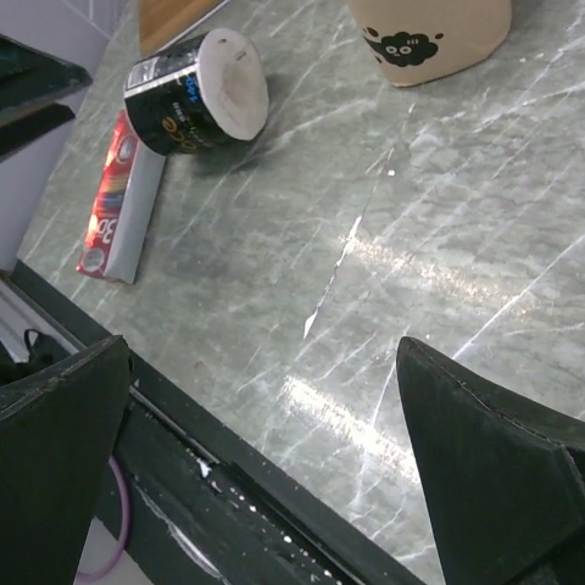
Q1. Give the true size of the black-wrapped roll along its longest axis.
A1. Approx. 0.136 metres.

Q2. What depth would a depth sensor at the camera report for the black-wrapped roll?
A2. Approx. 0.405 metres.

